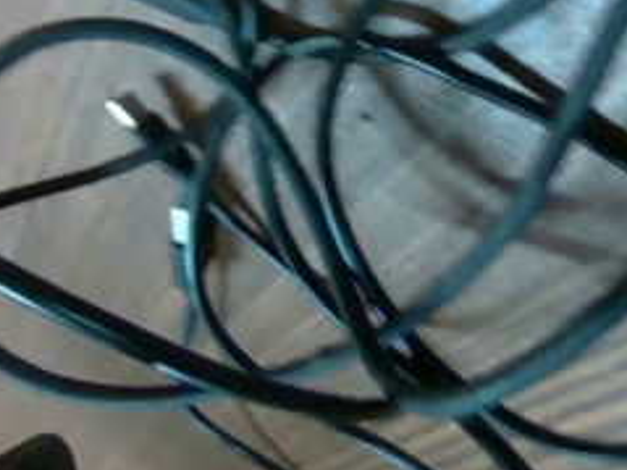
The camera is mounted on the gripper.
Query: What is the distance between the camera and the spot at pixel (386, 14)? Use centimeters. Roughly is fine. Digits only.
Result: 15
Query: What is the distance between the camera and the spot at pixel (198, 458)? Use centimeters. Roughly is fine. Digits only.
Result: 32
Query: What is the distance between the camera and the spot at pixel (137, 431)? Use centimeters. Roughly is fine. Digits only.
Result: 35
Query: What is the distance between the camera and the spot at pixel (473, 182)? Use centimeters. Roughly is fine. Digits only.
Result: 16
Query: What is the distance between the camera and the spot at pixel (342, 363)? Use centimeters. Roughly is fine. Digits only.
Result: 22
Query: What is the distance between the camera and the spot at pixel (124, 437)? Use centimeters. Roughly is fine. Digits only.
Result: 37
